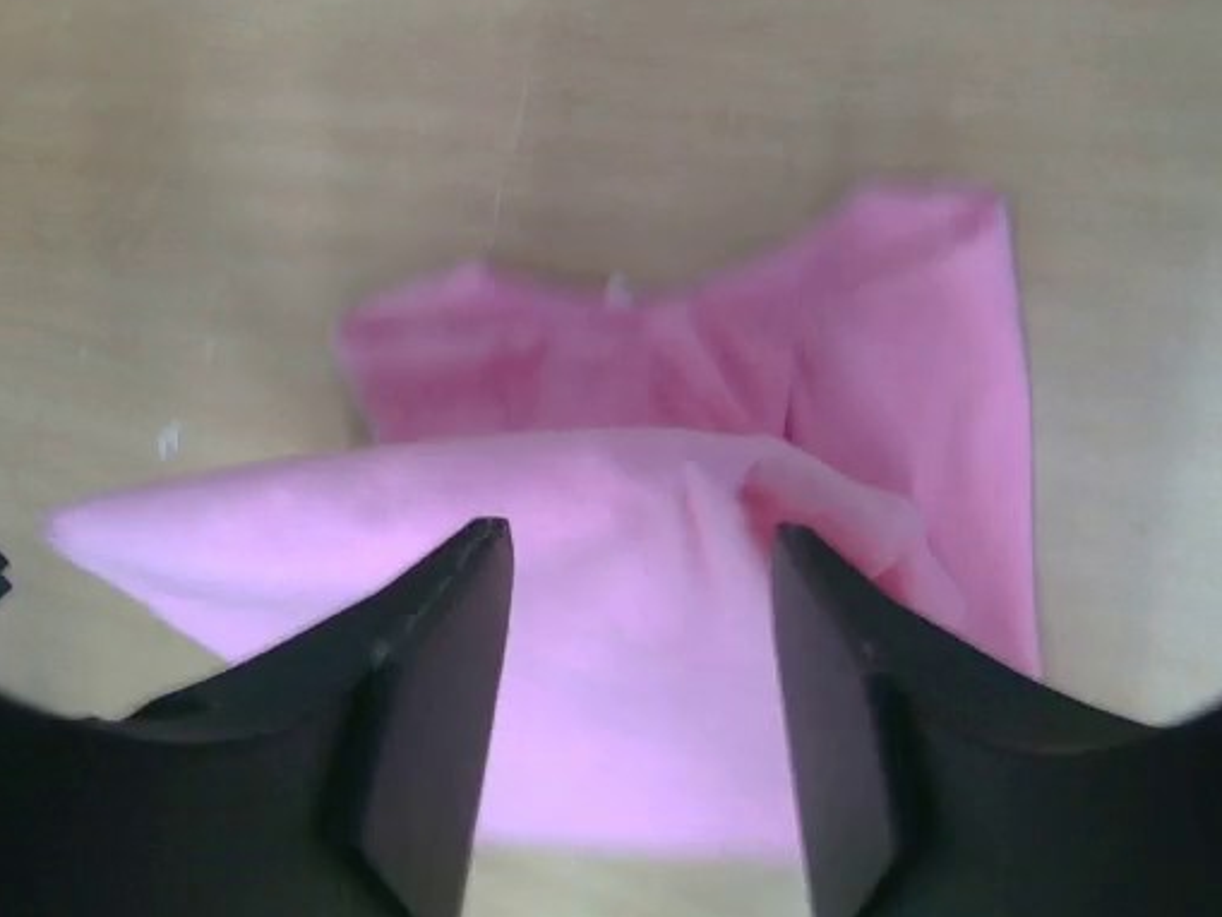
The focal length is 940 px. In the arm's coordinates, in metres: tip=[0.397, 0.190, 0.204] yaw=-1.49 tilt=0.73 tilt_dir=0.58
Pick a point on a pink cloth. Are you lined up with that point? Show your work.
Pink cloth: pixel (836, 387)
Spot straight below the gripper: (856, 353)
Error right in the picture ~ -0.006 m
Error up in the picture ~ -0.012 m
Picture right, in the arm's axes = (cos(yaw), sin(yaw)) = (cos(-1.49), sin(-1.49)) = (0.081, -0.997)
Picture up, in the arm's axes = (-sin(yaw), cos(yaw)) = (0.997, 0.081)
Move = error right * picture right + error up * picture up = -0.006 * (0.081, -0.997) + (-0.012) * (0.997, 0.081) = (-0.012, 0.005) m
Goal = tip + move = (0.397, 0.190) + (-0.012, 0.005) = (0.385, 0.195) m
Distance to move = sqrt((-0.012)**2 + 0.005**2) = 0.013 m
Lined up (within 0.02 m)? 0.013 < 0.02, so yes
